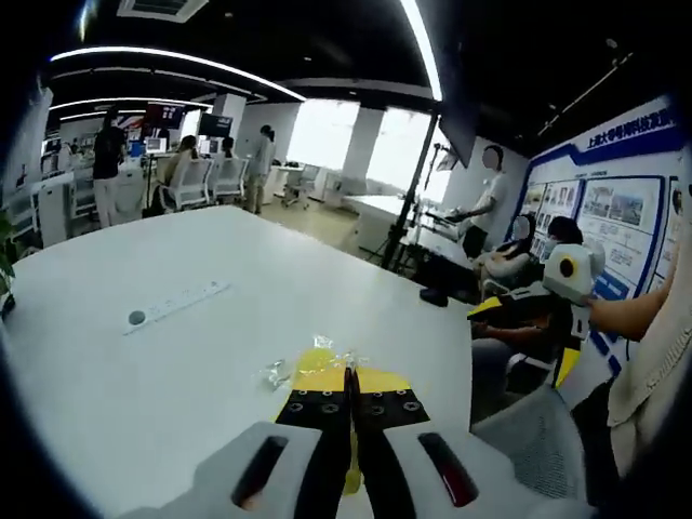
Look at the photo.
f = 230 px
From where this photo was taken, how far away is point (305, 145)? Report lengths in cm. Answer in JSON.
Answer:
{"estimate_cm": 516.1}
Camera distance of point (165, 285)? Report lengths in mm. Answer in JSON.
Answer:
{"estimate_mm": 396}
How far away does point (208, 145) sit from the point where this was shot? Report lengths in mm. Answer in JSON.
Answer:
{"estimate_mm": 2765}
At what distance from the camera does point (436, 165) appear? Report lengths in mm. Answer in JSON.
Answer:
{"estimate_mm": 1899}
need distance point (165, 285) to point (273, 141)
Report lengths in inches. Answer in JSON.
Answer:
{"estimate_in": 141.7}
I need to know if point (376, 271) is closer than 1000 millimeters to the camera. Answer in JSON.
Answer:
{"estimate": true}
